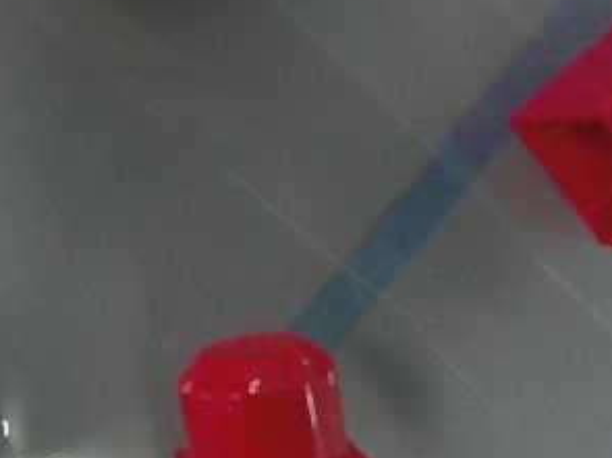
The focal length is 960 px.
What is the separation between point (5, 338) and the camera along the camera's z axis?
16.7 centimetres

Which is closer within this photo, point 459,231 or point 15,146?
point 15,146

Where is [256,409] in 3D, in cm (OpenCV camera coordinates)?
(-0.8, 2.8, 14.6)

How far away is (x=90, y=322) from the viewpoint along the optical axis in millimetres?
170

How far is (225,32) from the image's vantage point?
171mm

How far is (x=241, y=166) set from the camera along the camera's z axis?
0.17 meters

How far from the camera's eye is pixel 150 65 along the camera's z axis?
6.64 inches

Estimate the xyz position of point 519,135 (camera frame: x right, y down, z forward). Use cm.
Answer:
(3.8, -1.7, 17.8)

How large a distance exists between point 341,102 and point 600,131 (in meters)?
0.04

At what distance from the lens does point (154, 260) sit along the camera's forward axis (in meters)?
0.17

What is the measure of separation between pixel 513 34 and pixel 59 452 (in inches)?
4.47

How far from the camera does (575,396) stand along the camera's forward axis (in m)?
0.19

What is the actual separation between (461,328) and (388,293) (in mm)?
16

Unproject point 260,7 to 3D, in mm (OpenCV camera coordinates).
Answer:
(-8, -39, 172)

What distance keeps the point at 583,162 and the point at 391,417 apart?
0.191 feet

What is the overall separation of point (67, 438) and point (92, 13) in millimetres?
77

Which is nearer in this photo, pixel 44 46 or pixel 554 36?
pixel 44 46

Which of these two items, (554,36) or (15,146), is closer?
(15,146)

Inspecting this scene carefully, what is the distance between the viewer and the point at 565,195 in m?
0.18

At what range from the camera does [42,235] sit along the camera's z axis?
16.7cm
